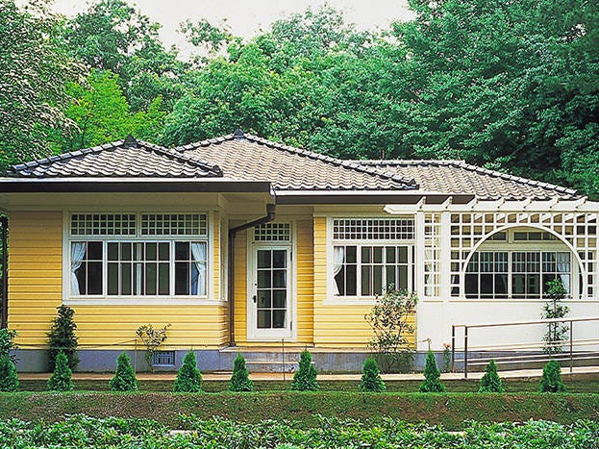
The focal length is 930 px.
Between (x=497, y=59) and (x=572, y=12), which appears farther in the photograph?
(x=497, y=59)

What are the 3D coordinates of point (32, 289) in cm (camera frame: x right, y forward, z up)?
(-454, 1578, -111)

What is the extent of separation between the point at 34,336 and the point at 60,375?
14.3ft

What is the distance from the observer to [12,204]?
52.0ft

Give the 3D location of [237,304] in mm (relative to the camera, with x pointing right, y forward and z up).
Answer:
(-1176, 17760, -1525)

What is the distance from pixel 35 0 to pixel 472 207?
11.1 meters

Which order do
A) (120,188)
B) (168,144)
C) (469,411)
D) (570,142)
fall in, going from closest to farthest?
(469,411), (120,188), (570,142), (168,144)

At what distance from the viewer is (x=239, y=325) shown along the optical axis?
699 inches

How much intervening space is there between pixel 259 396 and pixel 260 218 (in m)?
6.57

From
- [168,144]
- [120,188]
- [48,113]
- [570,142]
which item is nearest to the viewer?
[120,188]

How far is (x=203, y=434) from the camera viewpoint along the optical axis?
24.3 feet

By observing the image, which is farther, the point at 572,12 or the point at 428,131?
the point at 428,131

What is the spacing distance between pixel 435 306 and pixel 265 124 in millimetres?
16526

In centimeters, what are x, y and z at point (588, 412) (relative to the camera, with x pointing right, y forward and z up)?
(328, 1054, -214)

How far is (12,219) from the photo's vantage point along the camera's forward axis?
15963mm

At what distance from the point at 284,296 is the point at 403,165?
5290 mm

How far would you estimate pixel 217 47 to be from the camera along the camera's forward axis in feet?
150

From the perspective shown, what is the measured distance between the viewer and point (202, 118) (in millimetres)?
31123

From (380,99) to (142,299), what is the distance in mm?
16862

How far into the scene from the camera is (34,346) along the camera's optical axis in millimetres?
15678

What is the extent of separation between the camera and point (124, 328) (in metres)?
15.7

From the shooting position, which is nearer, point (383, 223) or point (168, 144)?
point (383, 223)

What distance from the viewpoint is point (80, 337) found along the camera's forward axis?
51.6 feet
